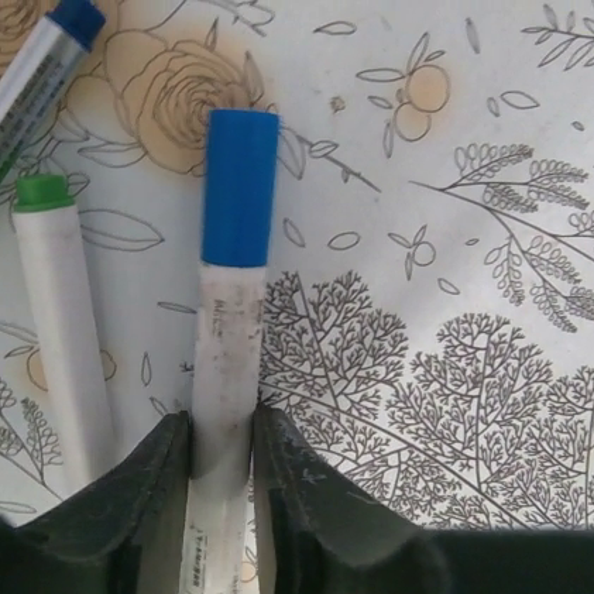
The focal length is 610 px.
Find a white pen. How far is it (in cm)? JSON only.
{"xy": [241, 137], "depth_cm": 11.7}
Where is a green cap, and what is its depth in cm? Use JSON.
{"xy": [43, 189], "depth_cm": 12.0}
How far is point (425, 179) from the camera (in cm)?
14.0
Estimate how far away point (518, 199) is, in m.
0.143
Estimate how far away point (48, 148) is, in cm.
12.8
